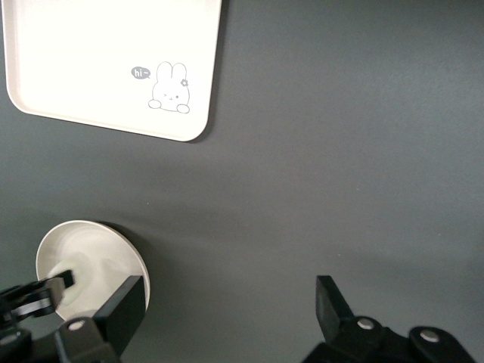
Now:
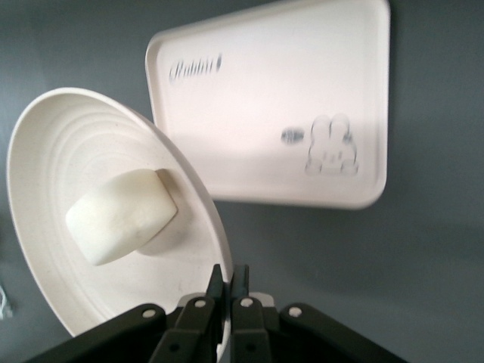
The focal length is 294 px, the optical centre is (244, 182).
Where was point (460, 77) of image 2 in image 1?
[265, 51]
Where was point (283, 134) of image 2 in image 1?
[133, 71]
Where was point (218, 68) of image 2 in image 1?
out of view
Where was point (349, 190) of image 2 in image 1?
[180, 128]
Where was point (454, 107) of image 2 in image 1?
[259, 73]
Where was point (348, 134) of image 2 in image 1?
[184, 81]
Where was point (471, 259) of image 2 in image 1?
[257, 195]
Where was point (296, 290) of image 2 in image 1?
[127, 216]
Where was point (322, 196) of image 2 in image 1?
[158, 130]
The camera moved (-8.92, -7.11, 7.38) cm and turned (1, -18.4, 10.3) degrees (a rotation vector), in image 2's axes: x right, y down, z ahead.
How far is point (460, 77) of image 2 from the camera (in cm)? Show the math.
Same point in image 1: (265, 51)
Lens distortion: small
Corrected for the turn = (265, 51) rotated by (-1, 18.4, -10.3) degrees = (339, 38)
Disparity in x = 339 - 460 = -121 px
Pixels from centre = 339 - 244 = 95 px
Depth = (focal length * move right - pixels from centre * move ahead) / disparity = (294 * (-8.92) - 95 * 7.38) / (-121) = (-2622.48 - 701.1) / (-121) = -3323.58 / (-121) = 27.5 cm
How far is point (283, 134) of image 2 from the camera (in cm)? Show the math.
Same point in image 1: (133, 71)
Lens distortion: small
Corrected for the turn = (133, 71) rotated by (-1, 18.4, -10.3) degrees = (216, 96)
Disparity in x = 216 - 283 = -67 px
Pixels from centre = 216 - 244 = -28 px
Depth = (focal length * move right - pixels from centre * move ahead) / disparity = (294 * (-8.92) - (-28) * 7.38) / (-67) = (-2622.48 - (-206.64)) / (-67) = -2415.84 / (-67) = 36.1 cm
